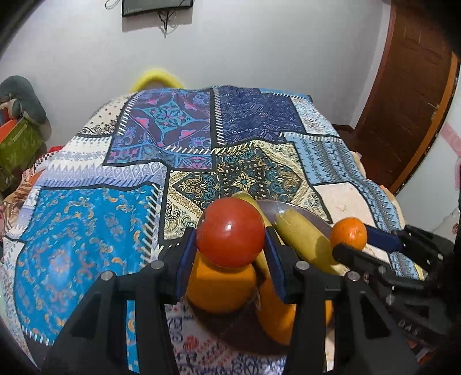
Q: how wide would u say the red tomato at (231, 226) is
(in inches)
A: 1.6
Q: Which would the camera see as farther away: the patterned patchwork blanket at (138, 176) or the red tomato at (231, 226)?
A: patterned patchwork blanket
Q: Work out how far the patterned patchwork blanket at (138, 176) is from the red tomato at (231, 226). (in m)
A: 0.199
